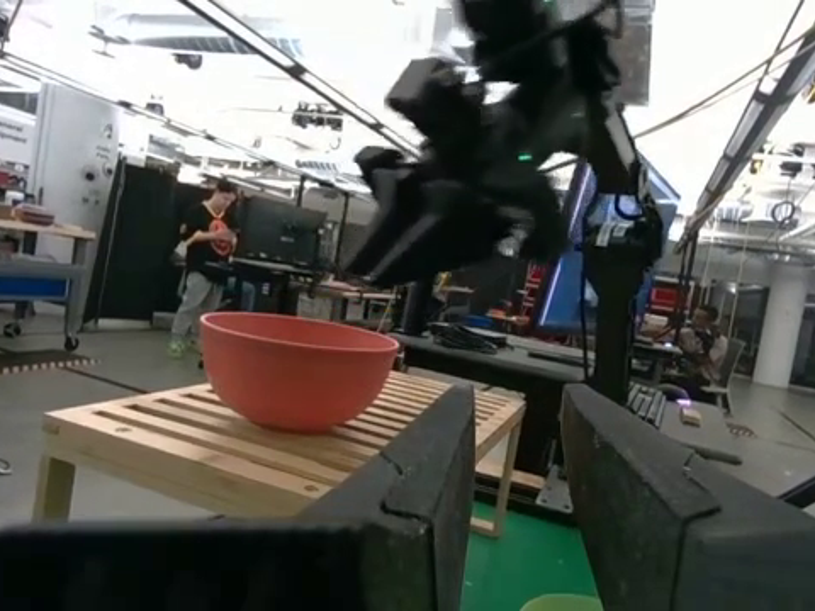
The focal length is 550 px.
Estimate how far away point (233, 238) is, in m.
4.76
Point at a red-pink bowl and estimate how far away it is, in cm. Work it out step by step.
Location: (297, 364)
Edges: (205, 361), (383, 386)
Apparent size = √((383 − 205)² + (386 − 361)²) = 180 px
Actual size ≈ 12.4 cm
Depth = focal length × actual size / apparent size = 550 × 12.4 / 180 = 37.9 cm
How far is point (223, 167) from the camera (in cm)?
534.2
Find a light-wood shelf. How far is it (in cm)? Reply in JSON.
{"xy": [177, 431], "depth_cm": 36.3}
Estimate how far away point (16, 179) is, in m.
4.53
